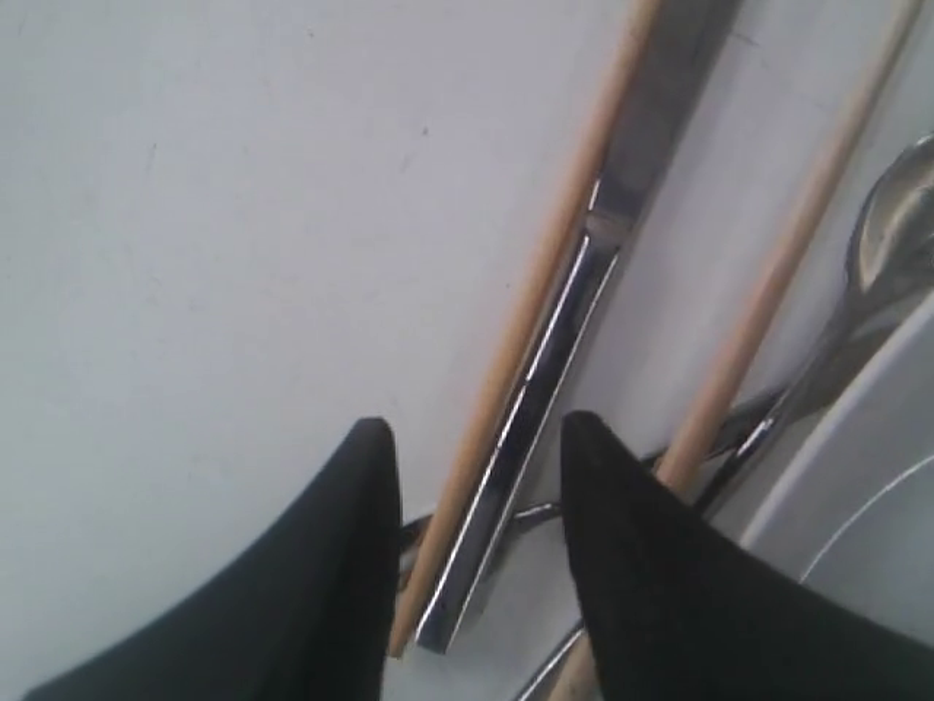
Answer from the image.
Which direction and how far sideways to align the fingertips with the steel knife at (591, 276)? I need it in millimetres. right by 32
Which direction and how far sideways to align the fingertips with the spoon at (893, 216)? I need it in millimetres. right by 102
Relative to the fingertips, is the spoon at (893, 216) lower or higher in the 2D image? higher
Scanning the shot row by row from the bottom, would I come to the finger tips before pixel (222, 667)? no
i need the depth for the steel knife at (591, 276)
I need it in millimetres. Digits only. 176
